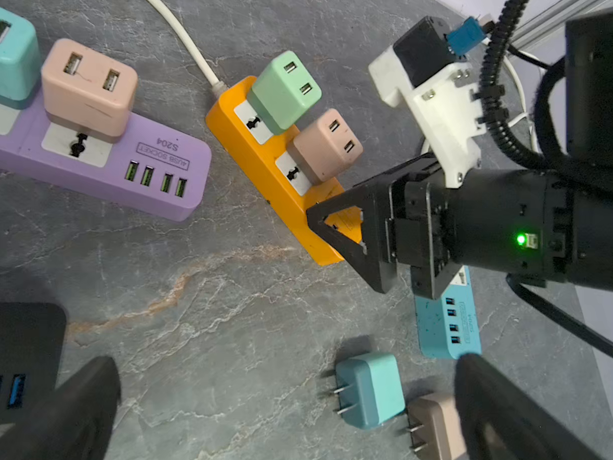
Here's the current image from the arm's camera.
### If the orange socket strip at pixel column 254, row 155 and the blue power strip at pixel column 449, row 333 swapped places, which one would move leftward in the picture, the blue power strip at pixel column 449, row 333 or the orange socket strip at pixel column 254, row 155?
the blue power strip

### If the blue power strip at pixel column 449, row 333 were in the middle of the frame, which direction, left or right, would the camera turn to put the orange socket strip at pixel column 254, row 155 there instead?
left

